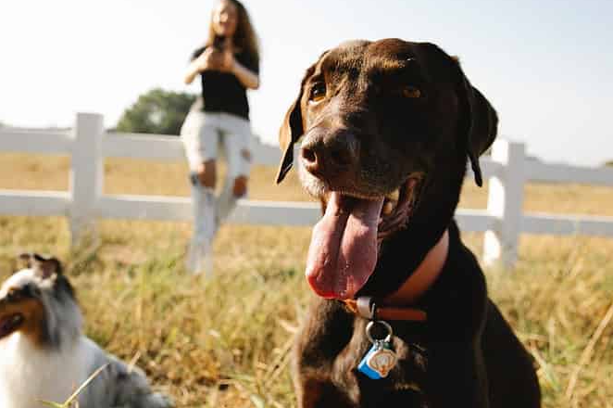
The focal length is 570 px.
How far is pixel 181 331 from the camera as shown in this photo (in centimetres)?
294

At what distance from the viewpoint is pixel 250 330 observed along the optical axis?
112 inches

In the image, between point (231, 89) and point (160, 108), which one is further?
point (160, 108)

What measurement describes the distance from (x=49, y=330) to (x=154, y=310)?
2.90ft

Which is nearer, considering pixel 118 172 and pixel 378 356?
pixel 378 356

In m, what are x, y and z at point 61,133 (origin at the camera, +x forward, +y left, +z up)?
(4.64, 2.04, 0.58)

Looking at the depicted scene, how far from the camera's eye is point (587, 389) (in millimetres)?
2430

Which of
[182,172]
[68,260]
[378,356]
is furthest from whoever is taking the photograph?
[182,172]

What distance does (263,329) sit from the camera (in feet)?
9.49

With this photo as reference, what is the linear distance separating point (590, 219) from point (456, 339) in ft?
16.2

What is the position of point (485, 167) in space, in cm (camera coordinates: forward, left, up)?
(541, -167, 34)

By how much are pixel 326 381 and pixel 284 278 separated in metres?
2.47

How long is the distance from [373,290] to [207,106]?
10.0 feet

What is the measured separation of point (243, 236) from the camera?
592 centimetres

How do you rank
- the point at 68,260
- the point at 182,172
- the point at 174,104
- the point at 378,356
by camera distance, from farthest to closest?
the point at 174,104, the point at 182,172, the point at 68,260, the point at 378,356

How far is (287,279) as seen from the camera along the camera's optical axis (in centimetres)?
362

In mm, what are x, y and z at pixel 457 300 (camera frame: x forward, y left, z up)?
(1420, -371, -238)

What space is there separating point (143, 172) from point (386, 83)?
12.8 meters

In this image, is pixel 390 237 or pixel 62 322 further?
pixel 62 322

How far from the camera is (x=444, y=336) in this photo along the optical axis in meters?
1.37

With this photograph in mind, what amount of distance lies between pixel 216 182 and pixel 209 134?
0.37 metres

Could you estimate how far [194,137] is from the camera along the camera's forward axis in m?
4.22

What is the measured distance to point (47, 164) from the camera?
1612cm
